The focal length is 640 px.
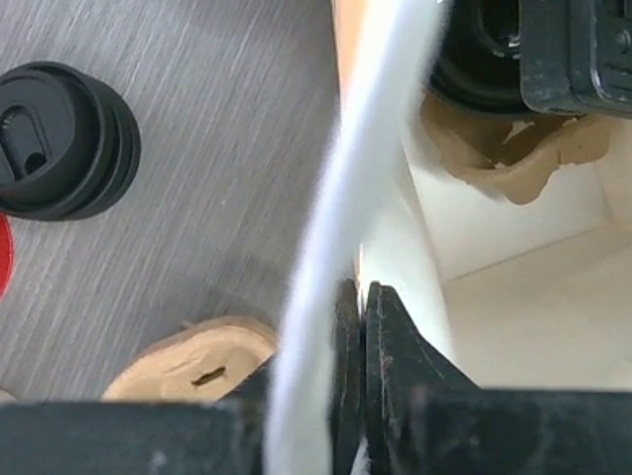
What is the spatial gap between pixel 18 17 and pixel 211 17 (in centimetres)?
11.5

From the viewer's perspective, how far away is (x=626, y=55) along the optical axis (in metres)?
0.106

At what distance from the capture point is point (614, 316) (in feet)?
0.855

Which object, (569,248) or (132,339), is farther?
(132,339)

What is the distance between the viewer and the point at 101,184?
36.4 centimetres

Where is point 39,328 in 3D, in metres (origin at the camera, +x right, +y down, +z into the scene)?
(-0.167, 0.055, 0.405)

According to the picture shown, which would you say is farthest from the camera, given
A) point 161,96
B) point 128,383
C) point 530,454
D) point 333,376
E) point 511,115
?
point 161,96

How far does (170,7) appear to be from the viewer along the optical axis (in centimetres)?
38.6

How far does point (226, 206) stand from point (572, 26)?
307mm

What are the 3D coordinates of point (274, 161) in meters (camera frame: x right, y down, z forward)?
(-0.024, -0.047, 0.391)

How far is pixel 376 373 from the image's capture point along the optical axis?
9.1cm

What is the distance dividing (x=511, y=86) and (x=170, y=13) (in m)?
0.223

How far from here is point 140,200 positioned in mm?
396

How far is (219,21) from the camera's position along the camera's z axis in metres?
0.386

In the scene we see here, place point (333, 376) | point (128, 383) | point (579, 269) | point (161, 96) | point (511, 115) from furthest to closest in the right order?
point (161, 96)
point (128, 383)
point (579, 269)
point (511, 115)
point (333, 376)

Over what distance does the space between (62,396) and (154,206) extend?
0.427ft

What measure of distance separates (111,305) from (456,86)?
0.252m

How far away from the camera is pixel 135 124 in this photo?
391 millimetres

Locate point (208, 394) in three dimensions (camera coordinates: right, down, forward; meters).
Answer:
(-0.061, 0.091, 0.378)

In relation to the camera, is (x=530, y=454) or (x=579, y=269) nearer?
(x=530, y=454)

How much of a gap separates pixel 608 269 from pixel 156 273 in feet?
0.851

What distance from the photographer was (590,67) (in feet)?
0.333

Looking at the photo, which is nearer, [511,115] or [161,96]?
[511,115]
